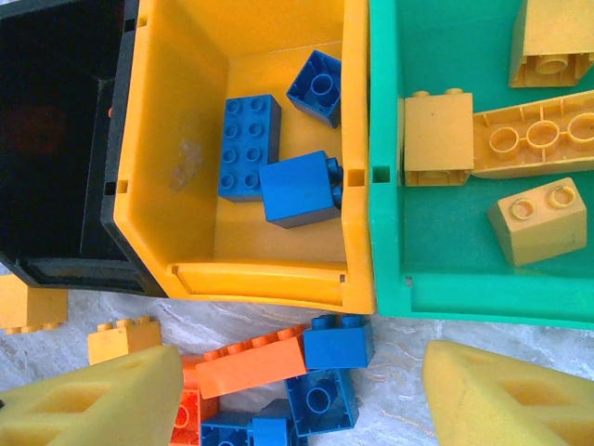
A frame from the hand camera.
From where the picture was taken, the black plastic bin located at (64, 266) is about 0.230 m away.
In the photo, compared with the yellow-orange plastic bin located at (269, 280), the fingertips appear lower.
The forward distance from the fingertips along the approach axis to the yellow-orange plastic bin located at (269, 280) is 0.086 m.
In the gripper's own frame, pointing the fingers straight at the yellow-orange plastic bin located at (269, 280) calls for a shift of 0.015 m to the left and 0.033 m down.
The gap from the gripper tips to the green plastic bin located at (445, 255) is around 0.130 m.
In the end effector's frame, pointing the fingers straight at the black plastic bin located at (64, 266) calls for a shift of 0.150 m to the left and 0.051 m down.
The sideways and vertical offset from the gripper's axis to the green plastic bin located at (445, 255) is 0.079 m to the right and 0.027 m down.
